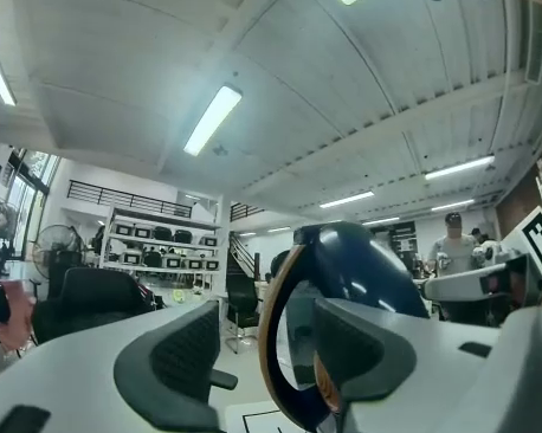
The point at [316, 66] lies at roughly 132 cm from the camera.
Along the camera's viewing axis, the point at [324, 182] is 370 cm out.
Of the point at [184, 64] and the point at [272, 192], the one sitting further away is the point at [272, 192].
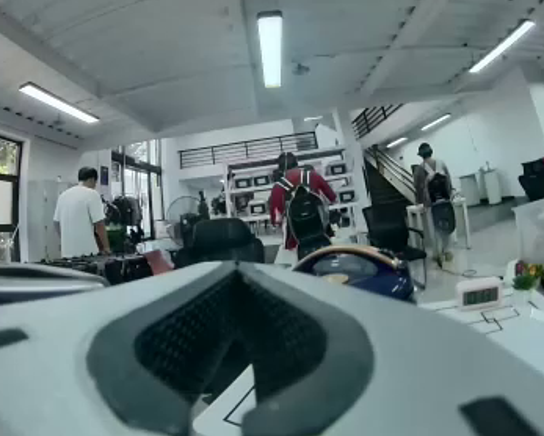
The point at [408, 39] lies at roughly 206 cm from the camera.
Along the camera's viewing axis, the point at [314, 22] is 182 cm out.
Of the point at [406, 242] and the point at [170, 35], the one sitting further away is the point at [406, 242].
